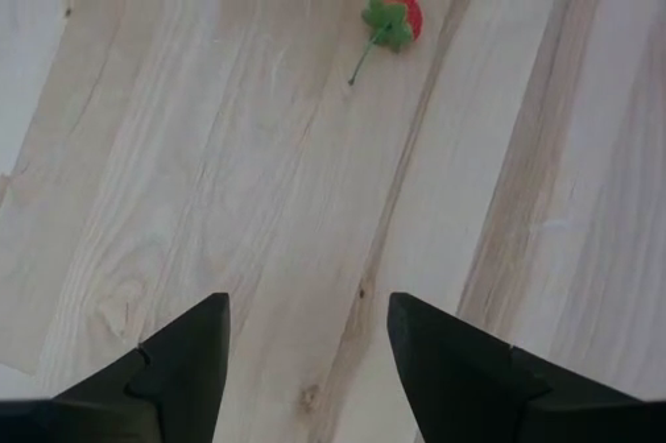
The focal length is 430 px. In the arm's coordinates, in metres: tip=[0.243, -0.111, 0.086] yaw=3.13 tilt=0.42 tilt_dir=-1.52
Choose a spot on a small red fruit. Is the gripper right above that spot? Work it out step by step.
Small red fruit: at (392, 20)
Where the gripper would land: (301, 294)
Offset right in the picture ≈ 0.042 m
Offset up in the picture ≈ 0.126 m
Picture right, in the arm's axes = (cos(yaw), sin(yaw)) = (cos(3.13), sin(3.13)) = (-1.000, 0.012)
Picture up, in the arm's axes = (-sin(yaw), cos(yaw)) = (-0.012, -1.000)
Move = offset right × picture right + offset up × picture up = 0.042 × (-1.000, 0.012) + 0.126 × (-0.012, -1.000) = (-0.044, -0.125) m
Goal = tip + move = (0.243, -0.111) + (-0.044, -0.125) = (0.199, -0.236) m
Length of the move = √((-0.044)² + (-0.125)²) = 0.133 m
Lined up (within 0.02 m)? 0.133 ≥ 0.02, so no
